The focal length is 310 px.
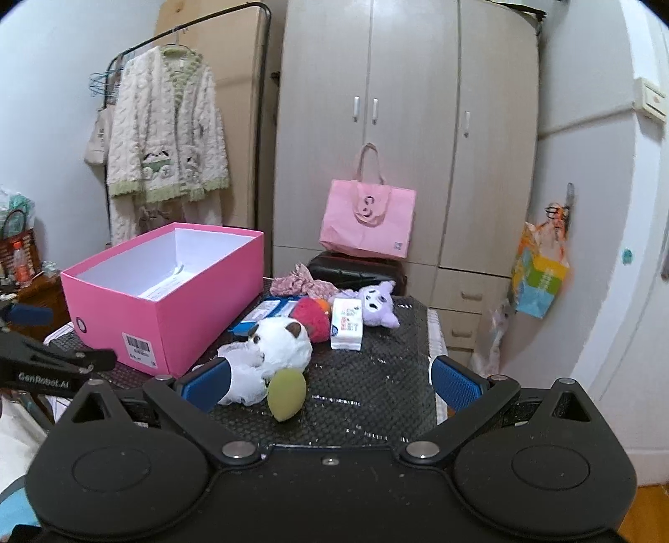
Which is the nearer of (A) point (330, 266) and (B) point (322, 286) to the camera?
(B) point (322, 286)

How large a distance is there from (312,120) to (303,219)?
411 millimetres

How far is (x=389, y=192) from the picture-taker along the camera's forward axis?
107.5 centimetres

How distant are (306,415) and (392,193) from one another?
3.078ft

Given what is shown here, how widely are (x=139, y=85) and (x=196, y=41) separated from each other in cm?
61.6

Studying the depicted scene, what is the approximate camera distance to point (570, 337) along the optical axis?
650 mm

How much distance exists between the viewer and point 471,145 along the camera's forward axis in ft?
3.323

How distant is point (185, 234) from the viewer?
1.848 feet

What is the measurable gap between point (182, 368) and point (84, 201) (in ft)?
4.947

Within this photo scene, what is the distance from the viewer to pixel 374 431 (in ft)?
0.961

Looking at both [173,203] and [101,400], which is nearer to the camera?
[101,400]

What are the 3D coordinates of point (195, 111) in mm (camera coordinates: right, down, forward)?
(-558, -746, 1063)

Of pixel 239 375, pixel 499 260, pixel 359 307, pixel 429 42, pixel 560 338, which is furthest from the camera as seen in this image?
pixel 499 260

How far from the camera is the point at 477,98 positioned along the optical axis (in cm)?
93.3

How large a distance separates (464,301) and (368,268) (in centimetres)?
49.8

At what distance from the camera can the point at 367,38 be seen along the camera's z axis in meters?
0.913

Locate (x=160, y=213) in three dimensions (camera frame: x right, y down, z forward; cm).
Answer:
(-88.8, -40.3, 143.8)

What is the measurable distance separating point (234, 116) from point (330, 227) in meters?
0.727

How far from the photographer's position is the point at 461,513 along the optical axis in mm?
39

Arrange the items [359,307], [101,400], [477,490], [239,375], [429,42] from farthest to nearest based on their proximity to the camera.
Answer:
[429,42] → [359,307] → [239,375] → [101,400] → [477,490]

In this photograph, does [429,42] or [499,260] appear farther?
[499,260]

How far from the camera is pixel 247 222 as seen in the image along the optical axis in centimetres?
143.2

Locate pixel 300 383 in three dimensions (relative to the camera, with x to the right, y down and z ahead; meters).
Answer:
(-0.030, 0.096, 0.311)
